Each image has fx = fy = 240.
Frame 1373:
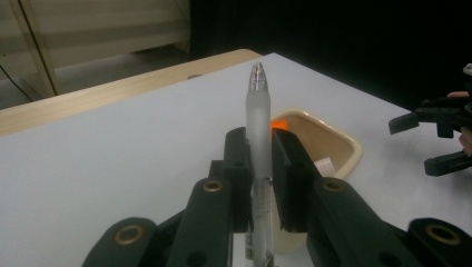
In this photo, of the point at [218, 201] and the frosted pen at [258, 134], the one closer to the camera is the point at [218, 201].
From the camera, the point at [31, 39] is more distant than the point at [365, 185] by 81.6 cm.
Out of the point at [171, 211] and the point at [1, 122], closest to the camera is the point at [171, 211].
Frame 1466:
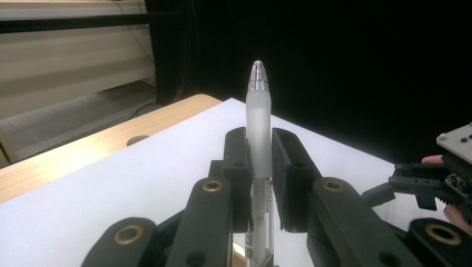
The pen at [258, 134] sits 9.1 cm from the camera.
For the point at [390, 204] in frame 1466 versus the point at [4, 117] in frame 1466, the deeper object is the point at [4, 117] in frame 1466.
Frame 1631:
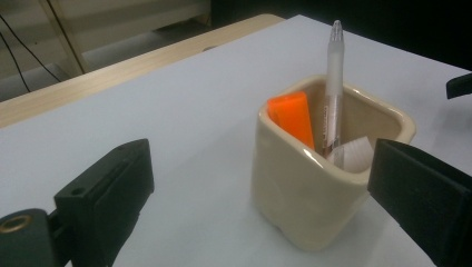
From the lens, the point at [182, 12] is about 158.3 cm away.
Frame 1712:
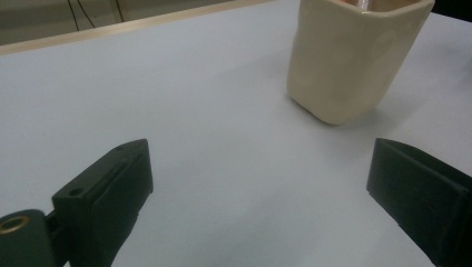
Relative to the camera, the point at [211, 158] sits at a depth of 20.8 cm.
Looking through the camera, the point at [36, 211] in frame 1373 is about 23.4 cm away.
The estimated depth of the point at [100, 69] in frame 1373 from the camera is 176.6 cm.
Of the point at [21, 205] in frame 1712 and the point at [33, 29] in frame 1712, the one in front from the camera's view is the point at [21, 205] in frame 1712.
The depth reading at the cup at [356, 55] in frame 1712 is 17.8 cm.
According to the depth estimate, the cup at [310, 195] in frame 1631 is 14.4 cm from the camera.
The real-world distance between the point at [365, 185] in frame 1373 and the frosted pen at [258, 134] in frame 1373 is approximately 29.0 cm.
